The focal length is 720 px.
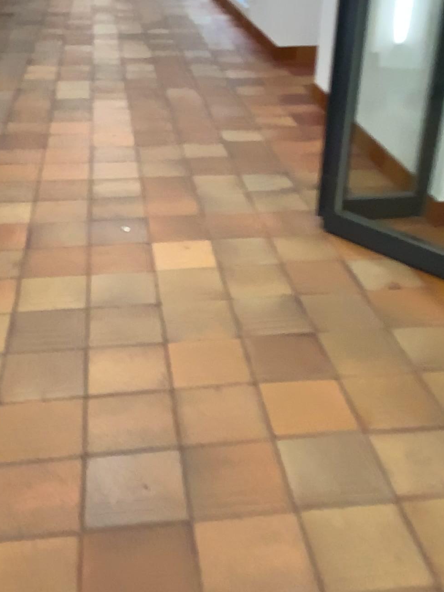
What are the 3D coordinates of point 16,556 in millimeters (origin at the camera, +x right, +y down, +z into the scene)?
(-459, 581, 1614)

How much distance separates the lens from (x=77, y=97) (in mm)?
4817

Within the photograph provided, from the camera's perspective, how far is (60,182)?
3.55 m

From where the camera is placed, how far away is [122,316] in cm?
249

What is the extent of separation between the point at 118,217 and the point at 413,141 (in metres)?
1.48

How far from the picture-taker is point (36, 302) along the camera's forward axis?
101 inches

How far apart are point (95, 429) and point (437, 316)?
49.4 inches

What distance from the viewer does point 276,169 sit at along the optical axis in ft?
12.4

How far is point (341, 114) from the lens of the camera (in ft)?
9.39

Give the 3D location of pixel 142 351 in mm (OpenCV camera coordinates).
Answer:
(-254, 176, 2319)

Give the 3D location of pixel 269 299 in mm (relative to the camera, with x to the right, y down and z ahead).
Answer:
(171, 12, 2599)

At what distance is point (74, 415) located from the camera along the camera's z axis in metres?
2.04

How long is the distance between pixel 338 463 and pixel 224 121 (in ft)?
9.78

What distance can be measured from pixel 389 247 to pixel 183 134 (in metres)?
1.77

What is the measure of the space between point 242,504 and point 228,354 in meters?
0.63

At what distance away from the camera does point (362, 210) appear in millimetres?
3128

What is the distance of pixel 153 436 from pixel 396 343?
883mm

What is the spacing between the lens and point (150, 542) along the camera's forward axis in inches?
65.3
